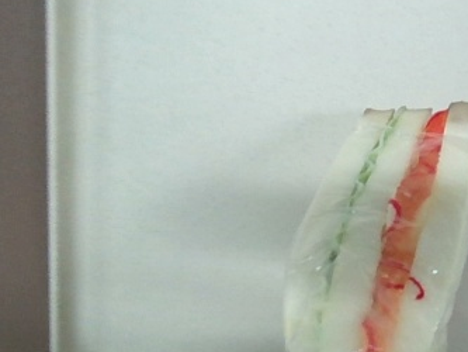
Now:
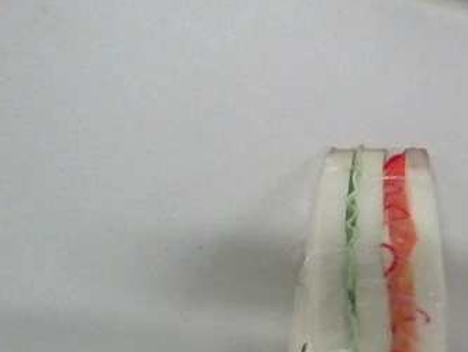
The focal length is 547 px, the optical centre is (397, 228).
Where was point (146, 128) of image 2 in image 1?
[283, 55]
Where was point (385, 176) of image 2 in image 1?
moved
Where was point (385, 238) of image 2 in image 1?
moved
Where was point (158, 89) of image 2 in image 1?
[293, 13]
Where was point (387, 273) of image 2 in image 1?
moved
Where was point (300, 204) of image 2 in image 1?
hidden
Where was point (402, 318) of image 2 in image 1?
moved
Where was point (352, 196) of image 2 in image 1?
moved
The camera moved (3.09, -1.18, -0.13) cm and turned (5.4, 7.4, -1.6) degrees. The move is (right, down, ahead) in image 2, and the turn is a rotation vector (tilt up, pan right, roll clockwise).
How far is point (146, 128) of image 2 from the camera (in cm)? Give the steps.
Same point in image 1: (283, 55)
Lens distortion: small
Corrected for the turn = (283, 55) rotated by (-5.4, -7.4, 1.6) degrees = (215, 101)
Shift in x = 215 - 146 = 69 px
Pixels from centre = 215 - 397 = -182 px
Depth = (focal length * move right - pixels from centre * move ahead) / shift = (547 * 3.09 - (-182) * (-0.13)) / 69 = (1690.23 - 23.66) / 69 = 1666.57 / 69 = 24.2 cm
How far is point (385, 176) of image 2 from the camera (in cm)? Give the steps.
Same point in image 1: it moved, so can't triangulate
Depth ~ 22.2 cm
